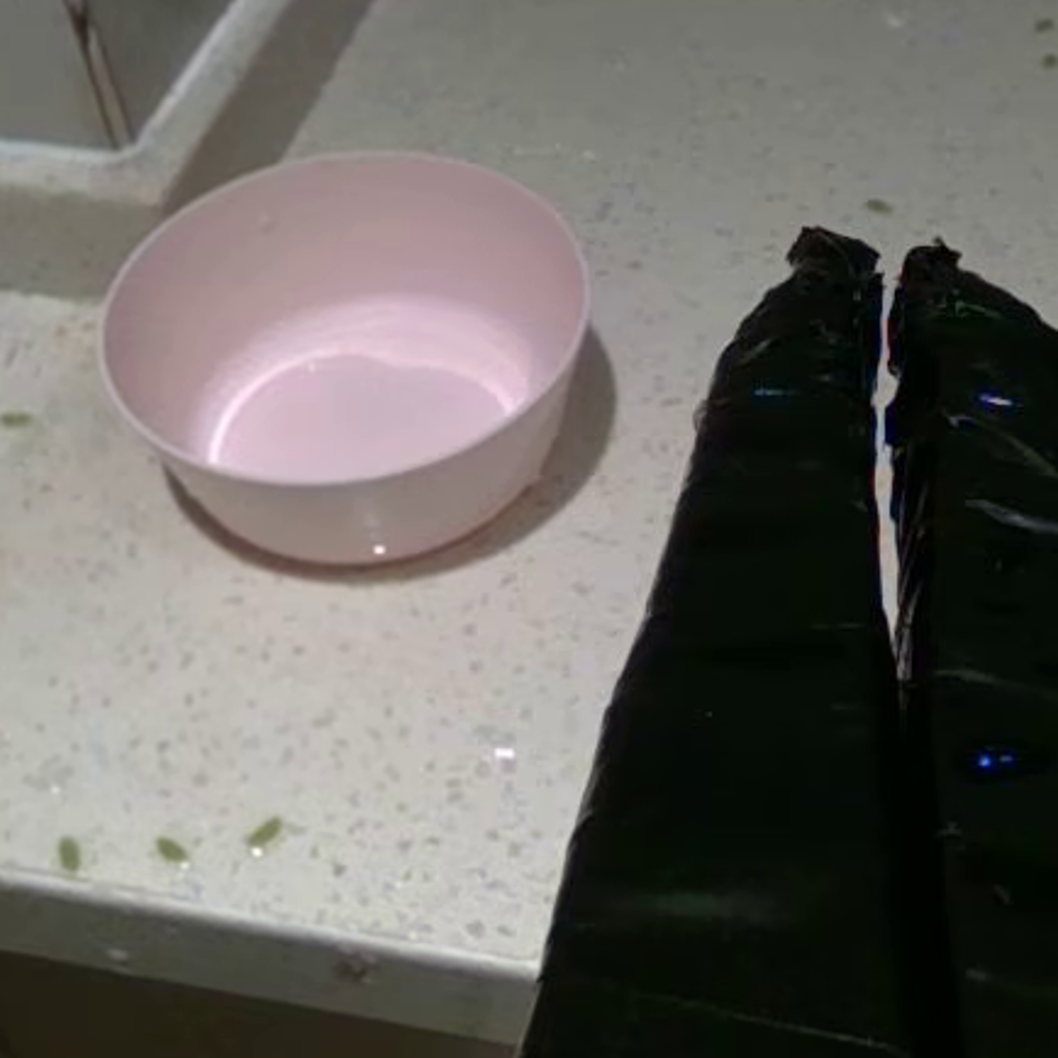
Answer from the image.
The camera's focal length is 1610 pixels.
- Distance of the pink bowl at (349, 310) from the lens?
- 44.0 cm
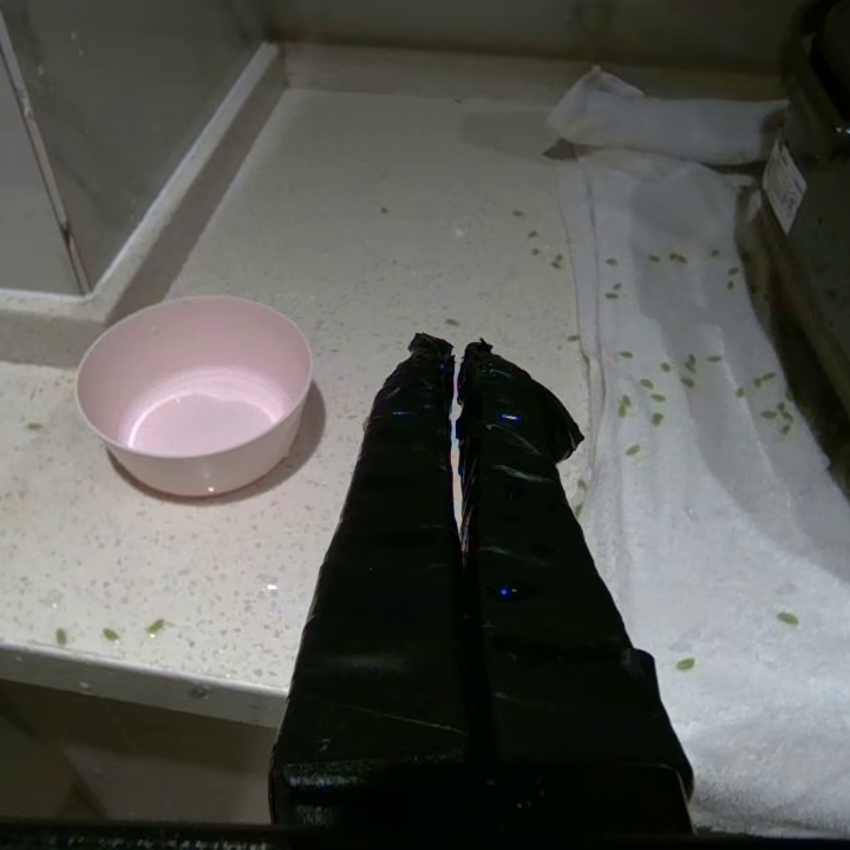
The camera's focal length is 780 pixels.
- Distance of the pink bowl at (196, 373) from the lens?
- 44.0 cm
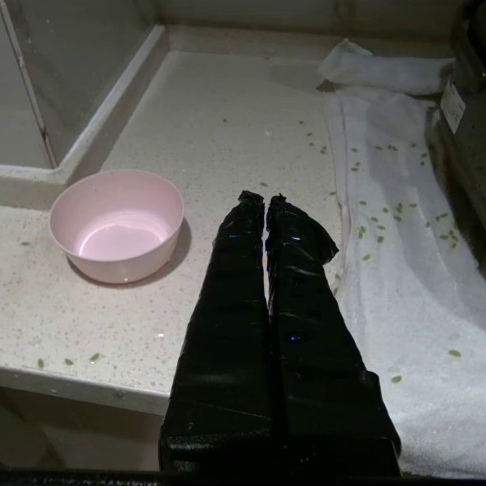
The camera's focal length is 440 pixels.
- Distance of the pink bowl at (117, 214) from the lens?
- 44.1 cm
